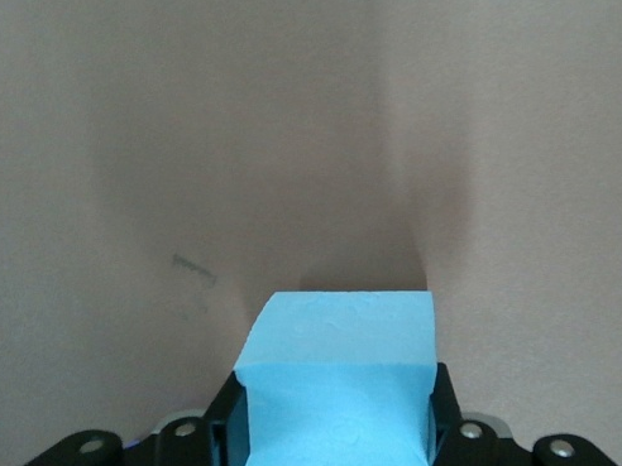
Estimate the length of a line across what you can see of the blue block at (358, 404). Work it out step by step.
Actual size ≈ 5.2 cm
Edges: (247, 404), (430, 404)
Apparent size = 430 - 247 = 183 px
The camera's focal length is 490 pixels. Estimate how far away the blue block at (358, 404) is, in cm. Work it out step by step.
Distance from the camera = focal length × actual size / apparent size = 490 × 5.2 / 183 = 13.9 cm
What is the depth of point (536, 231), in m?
0.188
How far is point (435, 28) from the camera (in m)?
0.180
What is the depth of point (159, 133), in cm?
19.2
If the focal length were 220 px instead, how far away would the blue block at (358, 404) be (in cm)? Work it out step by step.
Distance from the camera = focal length × actual size / apparent size = 220 × 5.2 / 183 = 6.3 cm
